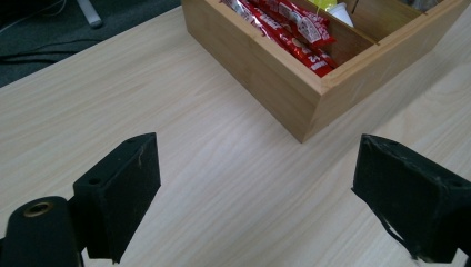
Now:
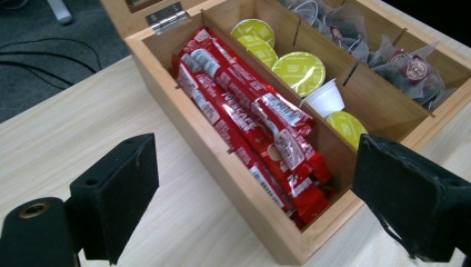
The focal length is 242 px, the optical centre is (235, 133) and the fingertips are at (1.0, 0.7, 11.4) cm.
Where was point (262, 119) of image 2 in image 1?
[287, 14]
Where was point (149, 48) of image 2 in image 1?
out of view
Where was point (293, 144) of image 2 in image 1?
[312, 26]
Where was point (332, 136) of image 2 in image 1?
[343, 30]
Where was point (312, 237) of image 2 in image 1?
[330, 79]
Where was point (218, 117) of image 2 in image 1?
[253, 18]
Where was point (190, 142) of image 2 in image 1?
[225, 63]
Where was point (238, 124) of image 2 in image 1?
[268, 24]
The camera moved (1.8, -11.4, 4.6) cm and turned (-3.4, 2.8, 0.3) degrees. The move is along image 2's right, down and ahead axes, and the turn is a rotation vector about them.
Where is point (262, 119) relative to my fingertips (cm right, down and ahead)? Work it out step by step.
In image 1: (287, 14)
Lens distortion: small
Without the rotation = (287, 14) rotated by (3.4, -2.8, -0.3) degrees = (276, -3)
Parallax in y = -3 − 119 = -122 px
Pixels from centre = -3 − 133 = -136 px
Depth = (focal length × move down − pixels from centre × move ahead) / parallax = (242 × (-11.4) − (-136) × 4.6) / (-122) = (-2758.8 − (-625.6)) / (-122) = -2133.2 / (-122) = 17.5 cm
Right of the camera = (x − centre x) × depth / focal length = (262 − 235) × 17.5 / 242 = 2.0 cm
Down from the camera = (y − centre y) × depth / focal length = (119 − 133) × 17.5 / 242 = -1.0 cm
Offset = (right, down, depth) − fingertips = (2.0, -1.0, 17.5) − (1.0, 0.7, 11.4) = (1.0, -1.7, 6.1) cm
Between the fingers? no
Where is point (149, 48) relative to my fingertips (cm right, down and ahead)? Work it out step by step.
In image 1: out of view, so can't triangulate
Depth by eye ≈ 23.0 cm
Right of the camera ≈ -8.3 cm
Down from the camera ≈ -8.2 cm
Offset = (right, down, depth) − fingertips = (-8.3, -8.2, 23.0) − (1.0, 0.7, 11.4) = (-9.3, -8.9, 11.6) cm
Between the fingers? no
